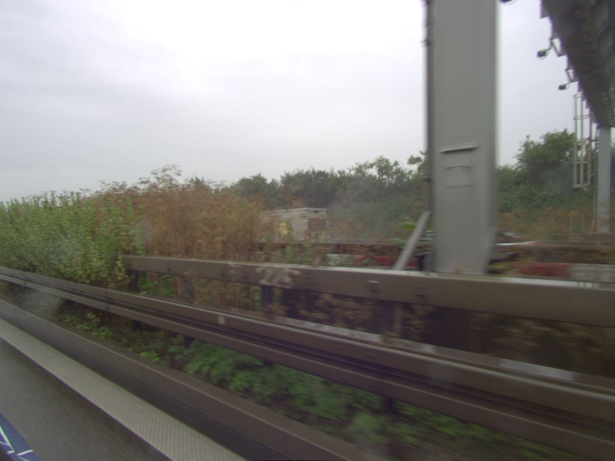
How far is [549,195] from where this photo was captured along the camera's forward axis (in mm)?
23885

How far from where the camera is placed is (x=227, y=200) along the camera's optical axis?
5790 mm

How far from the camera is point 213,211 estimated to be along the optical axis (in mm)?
5680

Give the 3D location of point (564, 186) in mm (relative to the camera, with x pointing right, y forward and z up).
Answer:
(15994, 24320, 2699)

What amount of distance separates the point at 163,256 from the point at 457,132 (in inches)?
174

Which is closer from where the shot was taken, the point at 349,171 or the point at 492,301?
the point at 492,301

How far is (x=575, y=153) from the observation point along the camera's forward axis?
77.5 feet

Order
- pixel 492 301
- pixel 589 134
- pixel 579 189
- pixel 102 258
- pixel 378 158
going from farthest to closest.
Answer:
pixel 378 158
pixel 579 189
pixel 589 134
pixel 102 258
pixel 492 301

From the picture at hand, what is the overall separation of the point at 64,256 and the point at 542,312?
557 centimetres

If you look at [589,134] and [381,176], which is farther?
[381,176]

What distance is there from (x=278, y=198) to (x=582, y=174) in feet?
65.6

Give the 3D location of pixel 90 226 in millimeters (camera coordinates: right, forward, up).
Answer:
(-3514, 6115, 63)

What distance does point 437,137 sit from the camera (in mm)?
3663

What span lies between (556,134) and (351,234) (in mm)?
24543

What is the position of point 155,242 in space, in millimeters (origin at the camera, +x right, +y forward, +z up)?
(-2141, 5327, -159)

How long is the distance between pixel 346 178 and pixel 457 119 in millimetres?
32576

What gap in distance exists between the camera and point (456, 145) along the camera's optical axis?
3.50 meters

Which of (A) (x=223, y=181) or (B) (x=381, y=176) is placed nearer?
(A) (x=223, y=181)

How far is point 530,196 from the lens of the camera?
2494cm

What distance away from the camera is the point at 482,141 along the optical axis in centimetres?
334

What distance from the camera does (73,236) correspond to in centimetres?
542

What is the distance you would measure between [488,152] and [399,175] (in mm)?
28899

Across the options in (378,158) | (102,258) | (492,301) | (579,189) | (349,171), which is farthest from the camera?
(349,171)
